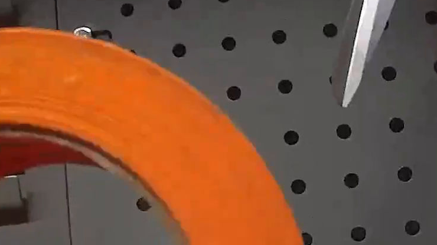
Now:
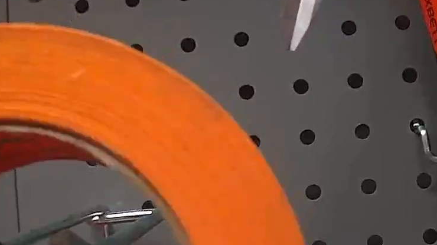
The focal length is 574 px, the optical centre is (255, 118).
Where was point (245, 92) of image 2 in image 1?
[290, 138]
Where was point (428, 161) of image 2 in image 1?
out of view
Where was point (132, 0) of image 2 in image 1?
[179, 50]
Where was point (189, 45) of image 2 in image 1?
[234, 93]
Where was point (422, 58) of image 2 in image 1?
out of view
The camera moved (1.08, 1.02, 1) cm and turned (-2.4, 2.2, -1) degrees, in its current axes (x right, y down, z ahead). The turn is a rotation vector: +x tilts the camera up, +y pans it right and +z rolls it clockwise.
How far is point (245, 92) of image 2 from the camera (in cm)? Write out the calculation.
Match in image 1: (290, 138)
Lens distortion: small
Corrected for the turn = (290, 138) rotated by (2.4, -2.2, 1) degrees = (268, 114)
Shift in x = 268 - 245 = 23 px
Pixels from centre = 268 - 255 = 13 px
Depth = (focal length * move right - pixels from centre * move ahead) / shift = (574 * 1.08 - 13 * 1) / 23 = (619.92 - 13) / 23 = 606.92 / 23 = 26.4 cm
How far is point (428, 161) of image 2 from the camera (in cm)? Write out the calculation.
Match in image 1: out of view, so can't triangulate
Depth by eye ≈ 26.1 cm
